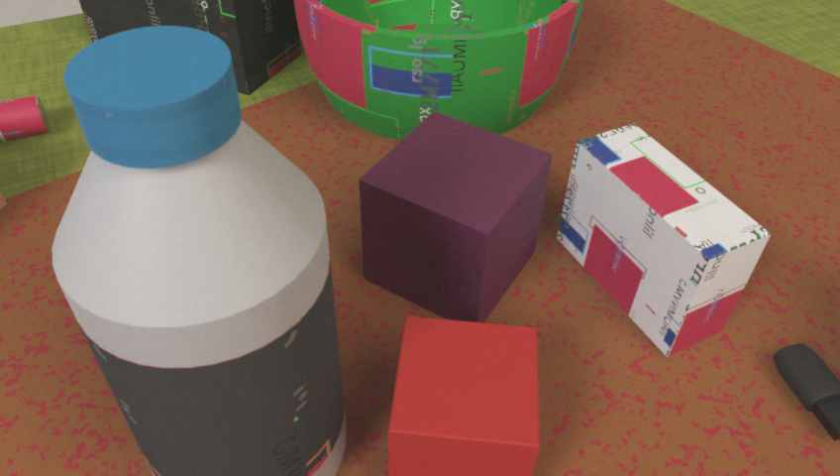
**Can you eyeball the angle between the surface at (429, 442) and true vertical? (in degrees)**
0

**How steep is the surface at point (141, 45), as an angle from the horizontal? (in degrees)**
0

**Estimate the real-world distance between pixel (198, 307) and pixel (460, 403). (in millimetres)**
81

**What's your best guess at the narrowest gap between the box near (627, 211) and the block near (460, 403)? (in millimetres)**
56

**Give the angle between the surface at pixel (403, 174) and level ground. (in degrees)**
0

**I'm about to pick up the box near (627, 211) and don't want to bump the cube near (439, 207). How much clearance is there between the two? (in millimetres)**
13

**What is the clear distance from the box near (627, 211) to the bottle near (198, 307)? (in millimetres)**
111

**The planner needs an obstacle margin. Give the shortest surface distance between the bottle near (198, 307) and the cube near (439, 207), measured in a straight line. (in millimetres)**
46

